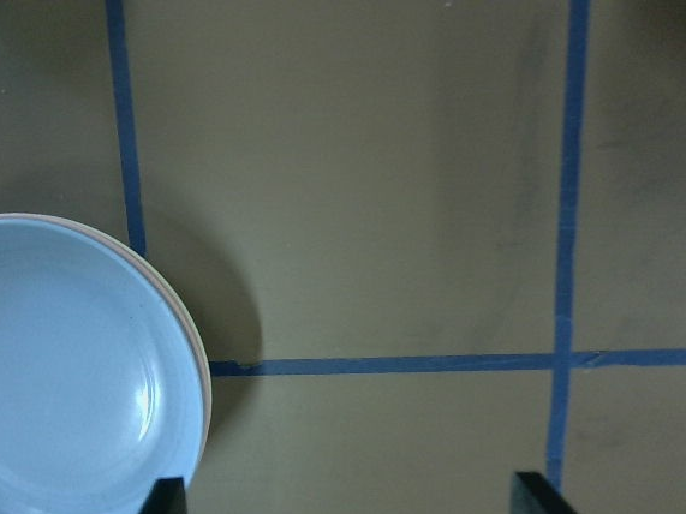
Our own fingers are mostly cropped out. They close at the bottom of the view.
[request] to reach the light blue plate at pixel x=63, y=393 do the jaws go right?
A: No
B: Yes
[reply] A: No
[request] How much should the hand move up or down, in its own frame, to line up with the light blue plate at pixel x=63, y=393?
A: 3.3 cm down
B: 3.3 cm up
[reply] A: 3.3 cm down
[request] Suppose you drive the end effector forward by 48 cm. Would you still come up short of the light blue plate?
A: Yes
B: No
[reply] B: No
